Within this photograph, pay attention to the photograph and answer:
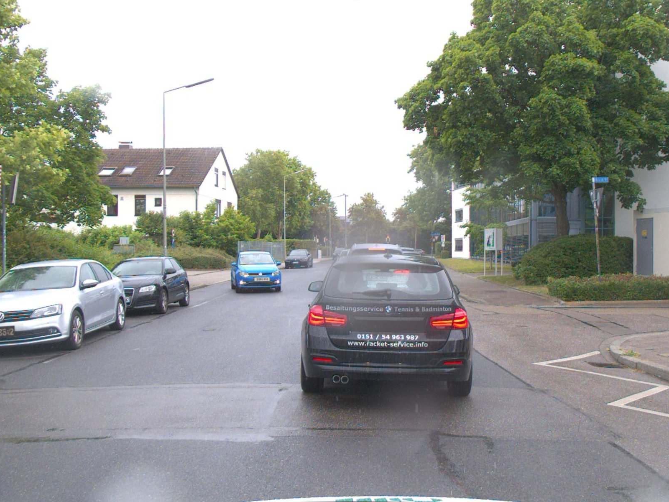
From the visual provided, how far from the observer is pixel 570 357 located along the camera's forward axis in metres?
10.3

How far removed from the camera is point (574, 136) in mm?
23500

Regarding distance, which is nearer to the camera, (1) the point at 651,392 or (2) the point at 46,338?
(1) the point at 651,392

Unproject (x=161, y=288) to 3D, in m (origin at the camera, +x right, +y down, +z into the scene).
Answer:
(-4.25, 0.88, 16.68)

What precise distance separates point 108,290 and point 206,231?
3944 cm

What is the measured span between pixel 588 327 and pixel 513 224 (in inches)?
1349

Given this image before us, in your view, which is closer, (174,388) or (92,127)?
(174,388)

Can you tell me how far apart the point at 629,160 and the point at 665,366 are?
23850mm

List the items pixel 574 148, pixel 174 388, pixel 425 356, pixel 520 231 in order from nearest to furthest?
pixel 425 356, pixel 174 388, pixel 574 148, pixel 520 231

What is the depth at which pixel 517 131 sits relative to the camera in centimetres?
2503

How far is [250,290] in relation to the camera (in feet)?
82.0

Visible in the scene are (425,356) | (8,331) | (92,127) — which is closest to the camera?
(425,356)

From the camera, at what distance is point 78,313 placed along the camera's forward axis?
36.6 ft

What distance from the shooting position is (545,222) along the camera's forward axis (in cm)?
4127

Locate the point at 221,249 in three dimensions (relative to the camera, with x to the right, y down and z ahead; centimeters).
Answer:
(-880, -13, 5282)

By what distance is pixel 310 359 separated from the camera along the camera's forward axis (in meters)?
6.22

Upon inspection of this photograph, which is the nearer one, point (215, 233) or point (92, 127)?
point (92, 127)

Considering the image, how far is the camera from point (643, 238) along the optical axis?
86.9 feet

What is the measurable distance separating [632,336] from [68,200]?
25.8 m

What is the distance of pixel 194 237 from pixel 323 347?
1879 inches

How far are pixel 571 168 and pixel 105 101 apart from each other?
18074 mm

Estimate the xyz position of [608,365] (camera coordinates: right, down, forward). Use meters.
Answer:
(3.98, 1.59, 9.71)

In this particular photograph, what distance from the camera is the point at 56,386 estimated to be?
7.95 metres
